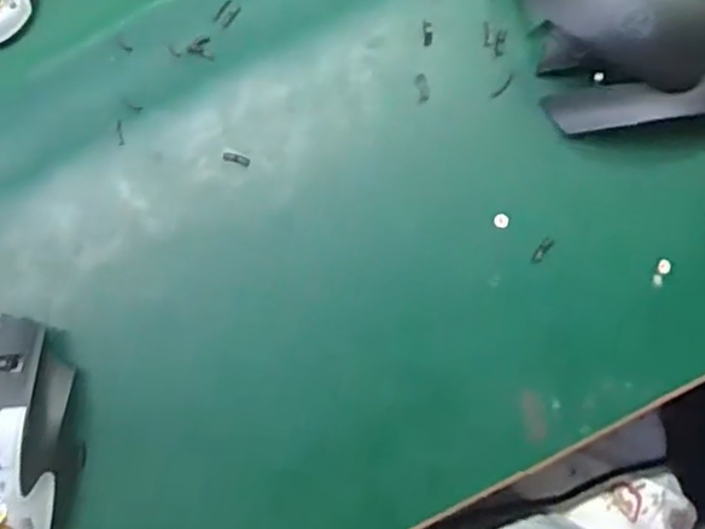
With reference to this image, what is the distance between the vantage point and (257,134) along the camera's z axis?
0.393m

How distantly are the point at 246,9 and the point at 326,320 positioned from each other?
0.553ft

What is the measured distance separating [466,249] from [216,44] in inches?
6.56

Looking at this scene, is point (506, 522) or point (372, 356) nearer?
point (372, 356)

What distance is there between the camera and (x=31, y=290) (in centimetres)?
38.5

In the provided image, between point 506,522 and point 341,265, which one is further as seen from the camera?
point 506,522

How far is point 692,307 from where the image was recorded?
1.286 ft

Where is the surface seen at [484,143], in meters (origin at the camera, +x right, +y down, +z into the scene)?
(0.065, -0.062, 0.398)

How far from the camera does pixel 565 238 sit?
0.393 metres

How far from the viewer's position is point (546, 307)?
39.2 centimetres

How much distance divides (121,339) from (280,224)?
0.099m

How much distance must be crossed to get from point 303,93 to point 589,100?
0.458 feet

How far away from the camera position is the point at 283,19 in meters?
0.399

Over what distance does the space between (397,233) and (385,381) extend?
73 millimetres

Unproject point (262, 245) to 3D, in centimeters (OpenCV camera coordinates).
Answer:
(-4.7, -1.0, 39.7)

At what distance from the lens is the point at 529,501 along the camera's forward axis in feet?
1.670

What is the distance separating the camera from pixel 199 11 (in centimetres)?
39.9

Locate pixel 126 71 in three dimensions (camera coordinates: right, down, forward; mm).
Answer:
(-120, -102, 396)

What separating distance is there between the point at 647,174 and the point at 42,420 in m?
0.312

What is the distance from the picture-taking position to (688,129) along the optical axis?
398mm
